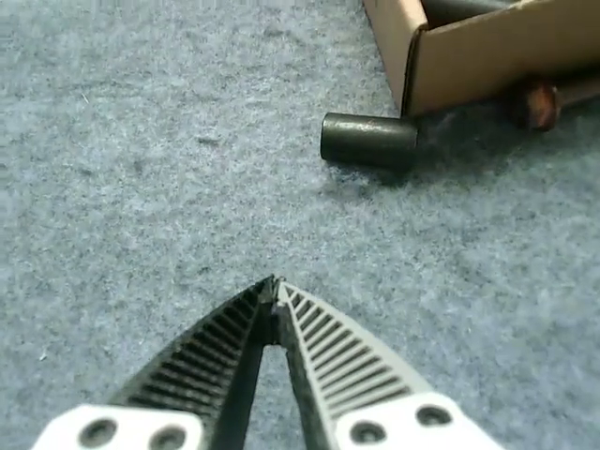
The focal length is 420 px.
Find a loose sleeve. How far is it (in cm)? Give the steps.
Pixel: (367, 141)
Edge pixels: (321, 137), (416, 145)
Size in the image = √((416 − 321)² + (145 − 137)²) = 95 px
Physical size ≈ 3.4 cm
Distance from the camera = focal length × physical size ÷ size in the image = 420 × 3.4 ÷ 95 = 15.0 cm
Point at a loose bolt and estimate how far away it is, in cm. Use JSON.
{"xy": [534, 104], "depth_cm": 14.4}
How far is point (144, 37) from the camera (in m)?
0.20
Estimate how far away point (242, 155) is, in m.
0.17
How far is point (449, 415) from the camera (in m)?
0.07
